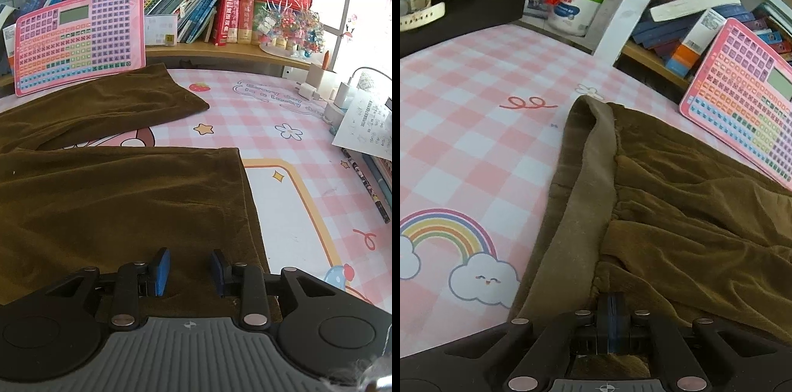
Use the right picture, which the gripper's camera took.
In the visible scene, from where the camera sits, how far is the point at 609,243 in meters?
0.166

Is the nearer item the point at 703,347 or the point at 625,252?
the point at 703,347

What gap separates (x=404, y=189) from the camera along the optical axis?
0.509 feet

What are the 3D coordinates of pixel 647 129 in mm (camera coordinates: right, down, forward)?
(53, -70, 295)

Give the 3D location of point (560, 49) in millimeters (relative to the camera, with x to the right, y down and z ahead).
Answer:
(-59, -241, 426)

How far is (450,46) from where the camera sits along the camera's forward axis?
304mm

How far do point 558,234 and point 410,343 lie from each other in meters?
0.099

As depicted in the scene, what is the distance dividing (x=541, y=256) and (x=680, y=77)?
17.15 inches

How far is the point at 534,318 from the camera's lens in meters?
0.116

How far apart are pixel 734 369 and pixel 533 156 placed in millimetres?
204

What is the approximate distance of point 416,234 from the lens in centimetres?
14.1

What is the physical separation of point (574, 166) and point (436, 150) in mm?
108

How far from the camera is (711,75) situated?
1.388 ft

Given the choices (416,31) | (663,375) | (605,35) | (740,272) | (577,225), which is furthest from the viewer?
(605,35)

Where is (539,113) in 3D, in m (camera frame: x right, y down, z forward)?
(-0.056, -0.082, 0.272)

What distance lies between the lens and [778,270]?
9.38 inches

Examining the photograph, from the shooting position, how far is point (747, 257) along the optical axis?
0.739 ft

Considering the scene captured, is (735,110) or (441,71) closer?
(441,71)

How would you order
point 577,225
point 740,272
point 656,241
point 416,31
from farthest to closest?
point 416,31 → point 740,272 → point 656,241 → point 577,225

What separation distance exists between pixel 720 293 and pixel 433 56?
1.248ft

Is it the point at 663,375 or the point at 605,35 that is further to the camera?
the point at 605,35

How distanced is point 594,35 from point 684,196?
0.429 m

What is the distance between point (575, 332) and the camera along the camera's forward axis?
92 millimetres
